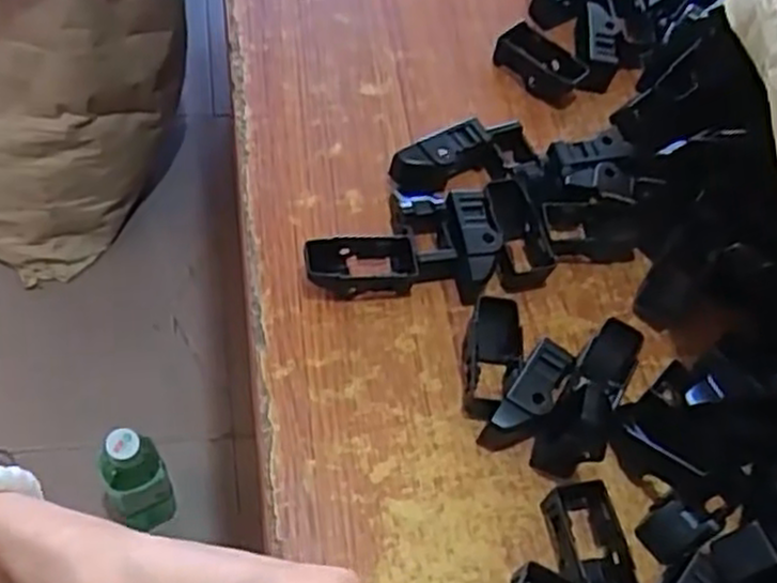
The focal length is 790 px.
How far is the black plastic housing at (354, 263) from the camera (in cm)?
35.5
